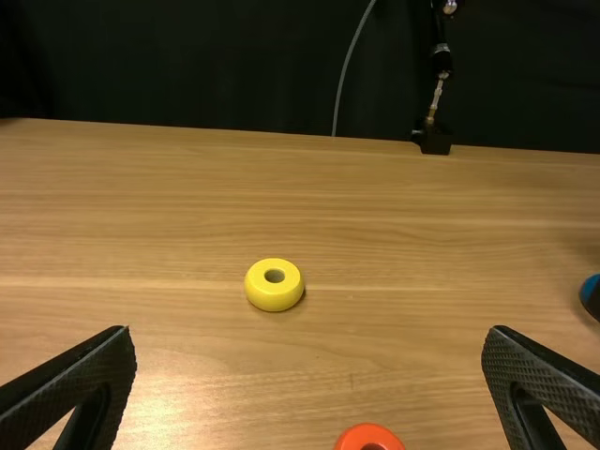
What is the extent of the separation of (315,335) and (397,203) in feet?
0.751

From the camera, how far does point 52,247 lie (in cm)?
32.8

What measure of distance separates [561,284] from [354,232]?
204 mm

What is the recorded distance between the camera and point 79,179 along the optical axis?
42.8 centimetres

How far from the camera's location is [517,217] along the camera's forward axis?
448mm

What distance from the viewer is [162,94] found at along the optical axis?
627 millimetres

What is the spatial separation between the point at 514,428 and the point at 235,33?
63.7cm

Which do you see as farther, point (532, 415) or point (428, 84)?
point (428, 84)

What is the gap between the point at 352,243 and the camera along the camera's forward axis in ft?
1.227

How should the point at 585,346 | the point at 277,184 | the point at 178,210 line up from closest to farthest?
1. the point at 585,346
2. the point at 178,210
3. the point at 277,184

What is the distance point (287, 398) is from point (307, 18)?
0.560m

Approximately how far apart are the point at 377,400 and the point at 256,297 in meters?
0.113

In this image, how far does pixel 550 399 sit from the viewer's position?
61 millimetres

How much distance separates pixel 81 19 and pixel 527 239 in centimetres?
70.2

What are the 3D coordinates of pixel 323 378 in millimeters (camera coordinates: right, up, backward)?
(14, -105, -246)

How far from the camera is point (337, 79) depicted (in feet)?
2.066

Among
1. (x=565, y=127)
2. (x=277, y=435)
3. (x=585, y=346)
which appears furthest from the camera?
(x=565, y=127)

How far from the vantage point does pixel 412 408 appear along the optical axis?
0.769 ft

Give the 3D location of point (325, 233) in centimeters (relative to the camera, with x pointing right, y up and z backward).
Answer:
(2.4, -1.1, -38.4)

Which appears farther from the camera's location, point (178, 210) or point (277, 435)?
point (178, 210)

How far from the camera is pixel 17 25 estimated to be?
0.566 metres

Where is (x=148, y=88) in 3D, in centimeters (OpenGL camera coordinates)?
(-26.4, 23.0, -62.1)

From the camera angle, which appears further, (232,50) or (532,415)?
(232,50)
